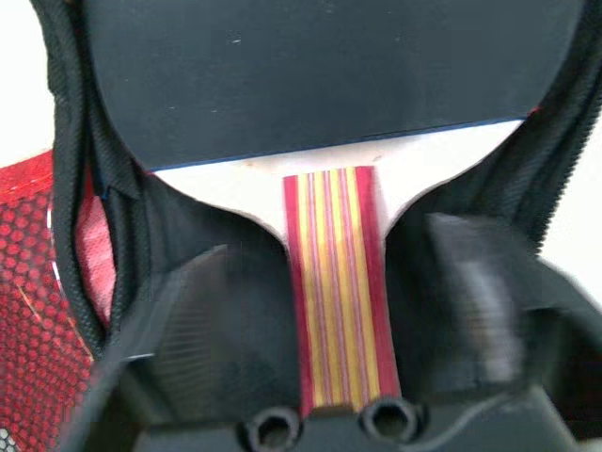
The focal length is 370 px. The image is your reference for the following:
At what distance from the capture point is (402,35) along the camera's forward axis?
0.102 metres

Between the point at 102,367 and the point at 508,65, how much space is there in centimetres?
11.8

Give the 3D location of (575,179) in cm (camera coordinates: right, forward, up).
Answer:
(8.8, 11.6, 1.5)

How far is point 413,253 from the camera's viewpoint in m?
0.110

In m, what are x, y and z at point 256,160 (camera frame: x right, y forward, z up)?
(-0.012, 0.108, 0.019)

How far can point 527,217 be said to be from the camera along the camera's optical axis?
0.369ft

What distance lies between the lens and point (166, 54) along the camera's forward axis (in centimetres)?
11.0

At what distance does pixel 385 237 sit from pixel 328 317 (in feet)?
0.088

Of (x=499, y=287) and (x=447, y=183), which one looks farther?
(x=447, y=183)

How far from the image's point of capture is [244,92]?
0.108 meters

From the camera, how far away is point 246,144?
108 millimetres

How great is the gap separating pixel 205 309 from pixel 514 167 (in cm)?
10.0

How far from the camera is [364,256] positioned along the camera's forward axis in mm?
100

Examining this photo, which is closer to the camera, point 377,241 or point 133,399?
point 133,399

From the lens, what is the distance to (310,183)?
0.341 feet

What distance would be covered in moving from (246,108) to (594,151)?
11.0 cm

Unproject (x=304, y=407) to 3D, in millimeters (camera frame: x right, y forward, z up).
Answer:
(2, 98, -48)

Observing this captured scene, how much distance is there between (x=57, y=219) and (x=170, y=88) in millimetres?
61

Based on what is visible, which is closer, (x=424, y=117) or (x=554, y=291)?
(x=554, y=291)

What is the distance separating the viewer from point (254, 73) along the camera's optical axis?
108 millimetres

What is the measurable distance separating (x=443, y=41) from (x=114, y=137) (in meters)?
0.106
